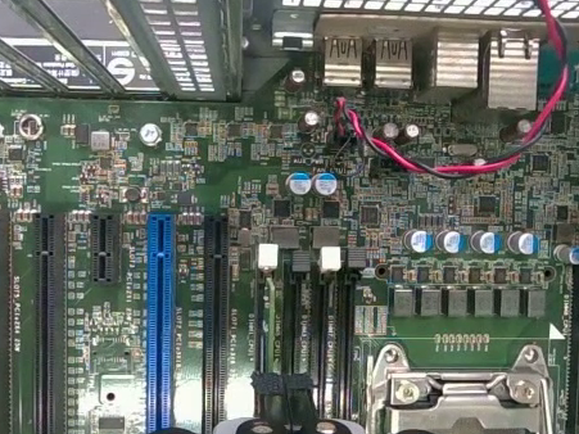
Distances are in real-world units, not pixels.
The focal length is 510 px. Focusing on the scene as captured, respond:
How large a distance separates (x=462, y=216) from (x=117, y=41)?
0.139 meters

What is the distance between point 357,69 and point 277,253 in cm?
7.1

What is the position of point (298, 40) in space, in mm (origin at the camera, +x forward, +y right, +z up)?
(166, 3, 57)

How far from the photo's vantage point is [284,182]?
192mm

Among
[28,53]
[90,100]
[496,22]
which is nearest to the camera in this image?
[28,53]

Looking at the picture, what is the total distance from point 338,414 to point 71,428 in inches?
4.01

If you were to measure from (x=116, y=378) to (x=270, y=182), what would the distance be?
0.309 ft

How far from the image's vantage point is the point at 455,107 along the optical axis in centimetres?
19.2

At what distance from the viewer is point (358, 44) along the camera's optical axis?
176 mm

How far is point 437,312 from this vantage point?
192 millimetres

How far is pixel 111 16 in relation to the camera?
0.110 metres

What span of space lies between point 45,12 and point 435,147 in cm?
14.3

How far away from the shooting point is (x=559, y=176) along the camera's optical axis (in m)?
0.203

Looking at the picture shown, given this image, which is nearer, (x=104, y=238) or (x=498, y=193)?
(x=104, y=238)

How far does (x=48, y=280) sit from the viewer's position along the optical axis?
177 millimetres

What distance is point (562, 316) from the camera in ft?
0.669

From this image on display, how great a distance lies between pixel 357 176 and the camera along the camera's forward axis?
0.195 metres

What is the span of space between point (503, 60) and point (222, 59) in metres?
0.094

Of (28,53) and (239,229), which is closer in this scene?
(28,53)

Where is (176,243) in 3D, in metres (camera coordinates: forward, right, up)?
(0.188, -0.043, -0.010)

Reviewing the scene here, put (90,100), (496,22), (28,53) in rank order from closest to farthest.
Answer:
(28,53)
(496,22)
(90,100)

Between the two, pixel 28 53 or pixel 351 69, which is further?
pixel 351 69

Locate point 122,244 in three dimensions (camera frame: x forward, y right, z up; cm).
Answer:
(18.6, -6.3, -1.0)
